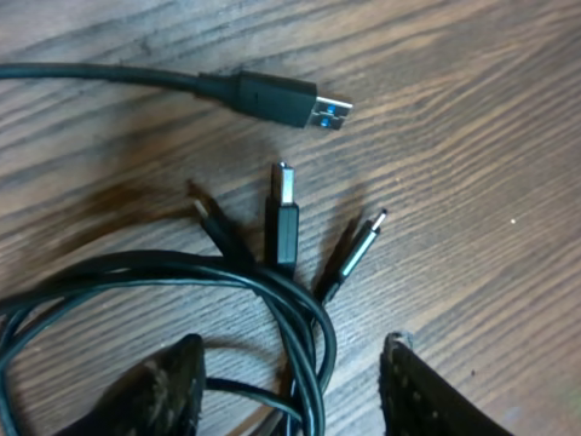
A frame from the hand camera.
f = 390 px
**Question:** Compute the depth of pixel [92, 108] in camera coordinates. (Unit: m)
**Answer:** 0.12 meters

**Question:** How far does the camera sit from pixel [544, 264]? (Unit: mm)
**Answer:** 188 millimeters

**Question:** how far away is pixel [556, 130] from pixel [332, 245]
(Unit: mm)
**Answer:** 110 millimeters

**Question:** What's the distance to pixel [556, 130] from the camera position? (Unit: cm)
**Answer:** 17 centimeters

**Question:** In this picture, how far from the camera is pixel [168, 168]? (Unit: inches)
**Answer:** 5 inches

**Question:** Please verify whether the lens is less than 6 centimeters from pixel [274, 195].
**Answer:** no

